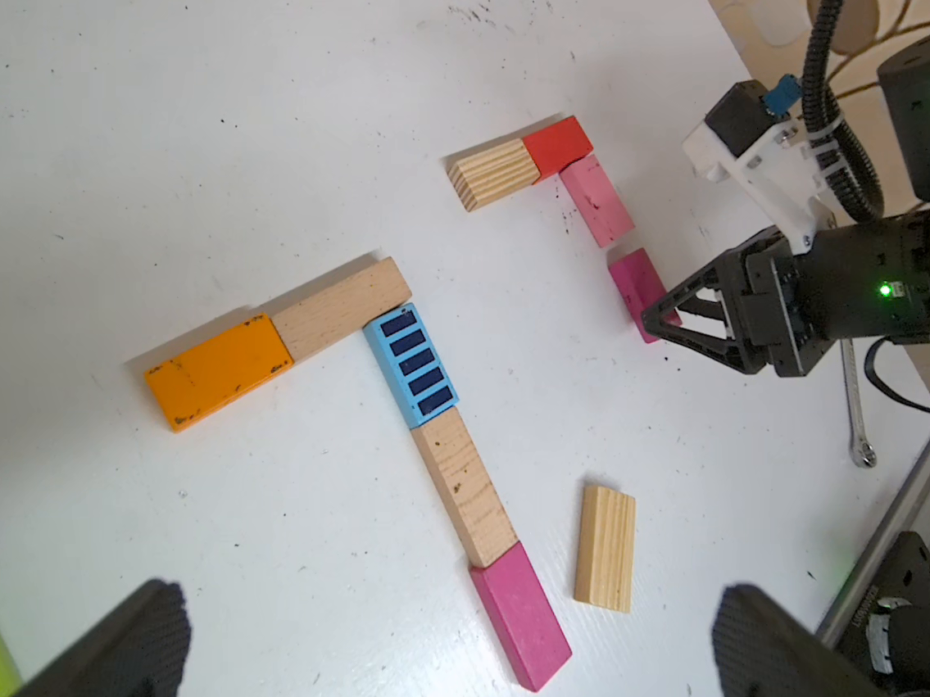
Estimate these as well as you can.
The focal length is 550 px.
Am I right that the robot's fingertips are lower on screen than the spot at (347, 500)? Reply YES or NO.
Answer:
YES
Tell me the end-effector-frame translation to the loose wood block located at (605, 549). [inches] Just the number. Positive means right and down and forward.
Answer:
[3.4, 7.0, 6.3]
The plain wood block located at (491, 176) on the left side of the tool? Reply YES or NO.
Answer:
NO
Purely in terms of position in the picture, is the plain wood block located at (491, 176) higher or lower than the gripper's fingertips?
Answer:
higher
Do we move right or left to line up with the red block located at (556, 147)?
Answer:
right
